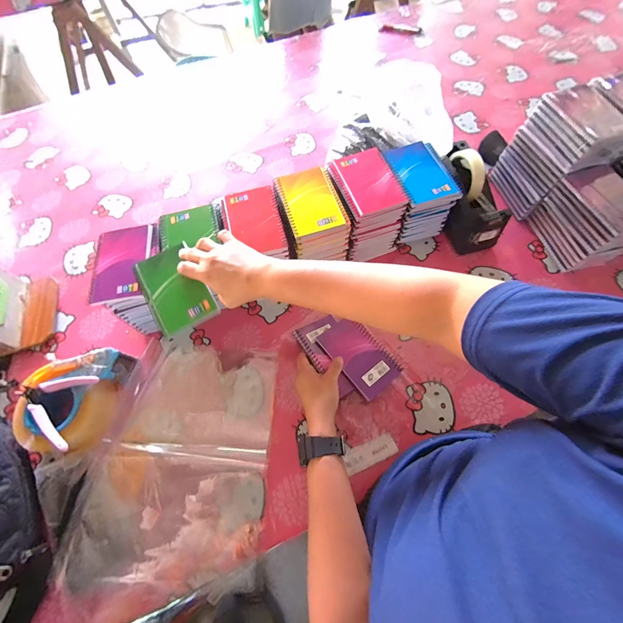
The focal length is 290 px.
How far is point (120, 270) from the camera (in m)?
0.444
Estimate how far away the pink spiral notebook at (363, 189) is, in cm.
49.7
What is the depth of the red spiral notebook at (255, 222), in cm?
47.1
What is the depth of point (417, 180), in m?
0.499
